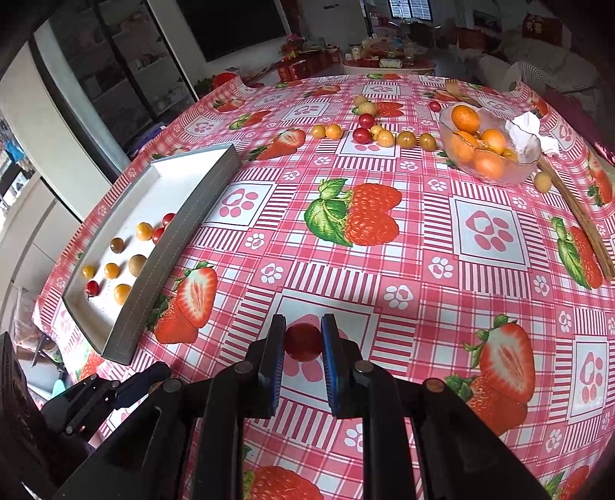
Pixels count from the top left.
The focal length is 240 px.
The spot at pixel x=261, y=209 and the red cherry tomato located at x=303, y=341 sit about 0.155 m from each other.
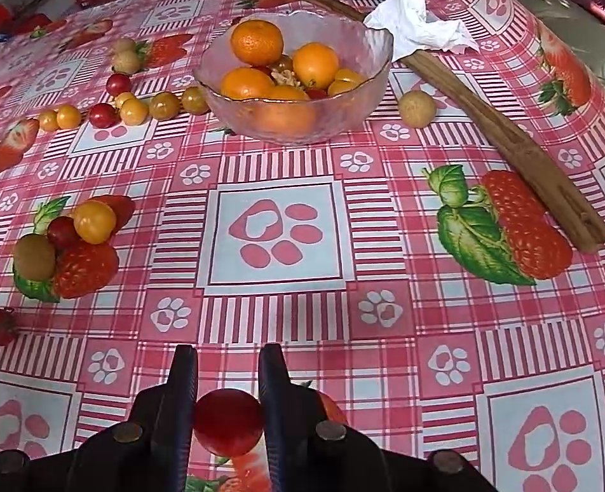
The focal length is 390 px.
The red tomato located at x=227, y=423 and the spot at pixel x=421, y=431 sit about 0.085 m from each other.
